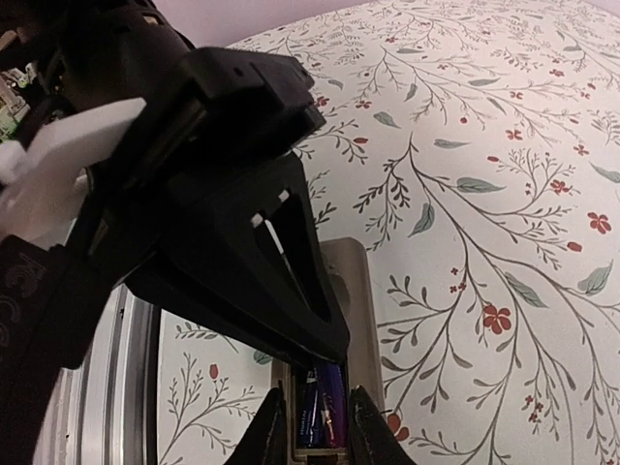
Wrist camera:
i need the depth for pixel (x=433, y=24)
around 37.5cm

Estimate the extra distance from the camera to pixel (x=474, y=307) compared with pixel (x=116, y=257).
around 5.3cm

Depth to pixel (x=214, y=349), please.
around 17.0cm

What distance is pixel (x=492, y=343) from the camera at?
around 13.1cm

How far does the camera sit from pixel (x=74, y=240)?
around 6.6cm

What's the spatial distance between pixel (x=116, y=257) and pixel (x=433, y=24)?
around 46.7cm

From this vantage point, how far off is pixel (x=320, y=45)?
around 41.0cm

